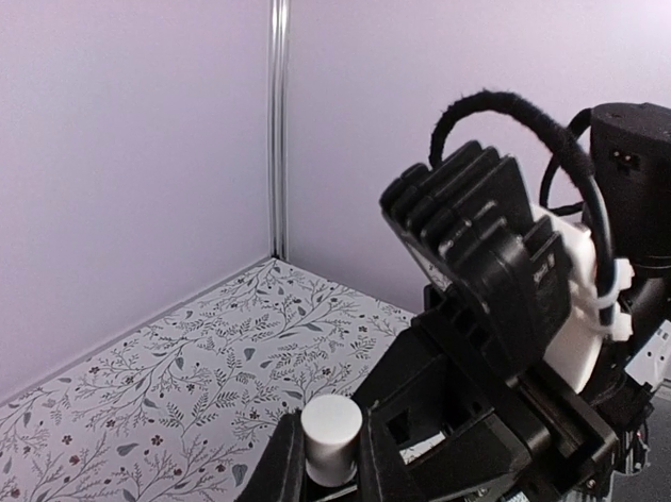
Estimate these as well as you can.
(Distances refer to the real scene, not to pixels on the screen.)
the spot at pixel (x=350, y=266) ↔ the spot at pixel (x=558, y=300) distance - 75.4 centimetres
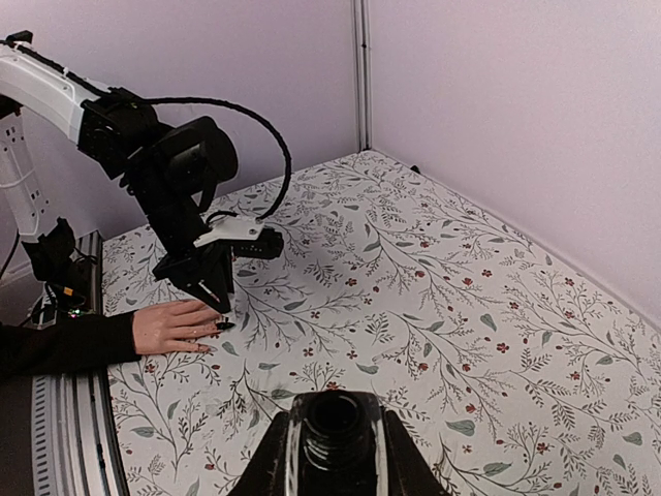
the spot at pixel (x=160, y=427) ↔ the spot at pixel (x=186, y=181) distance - 28.1 centimetres
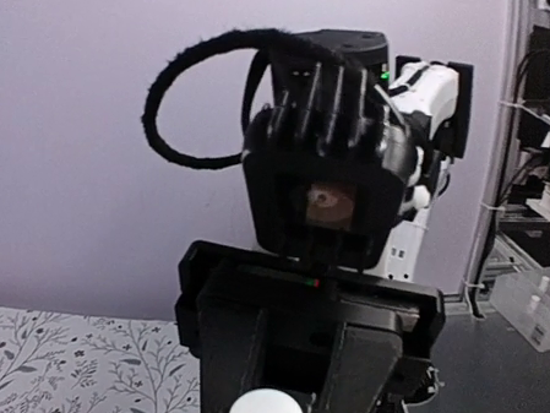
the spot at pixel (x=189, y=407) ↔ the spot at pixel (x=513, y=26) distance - 75.5 centimetres
